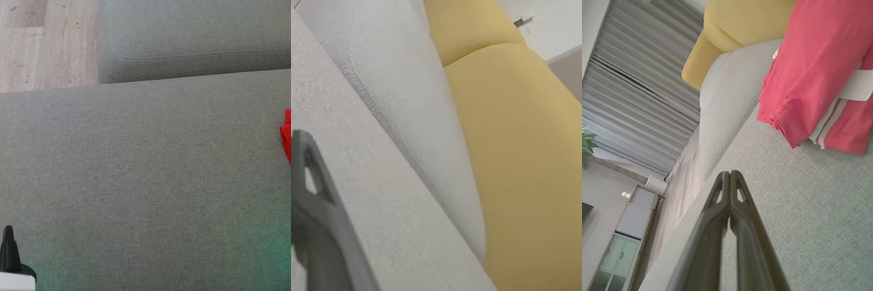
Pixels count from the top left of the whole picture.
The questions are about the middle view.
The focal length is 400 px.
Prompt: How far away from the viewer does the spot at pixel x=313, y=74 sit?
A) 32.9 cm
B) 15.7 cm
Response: A)

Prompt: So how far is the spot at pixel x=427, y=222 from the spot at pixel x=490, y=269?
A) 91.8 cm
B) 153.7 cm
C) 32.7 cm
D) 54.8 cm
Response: D)

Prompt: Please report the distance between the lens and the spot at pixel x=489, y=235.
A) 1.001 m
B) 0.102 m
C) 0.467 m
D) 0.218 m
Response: A)

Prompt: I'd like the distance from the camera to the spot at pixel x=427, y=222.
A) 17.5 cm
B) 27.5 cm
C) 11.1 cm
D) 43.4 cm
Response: D)

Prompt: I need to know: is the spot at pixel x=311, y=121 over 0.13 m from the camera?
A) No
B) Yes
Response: B)

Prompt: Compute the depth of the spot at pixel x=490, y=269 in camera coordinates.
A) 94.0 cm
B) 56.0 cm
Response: A)

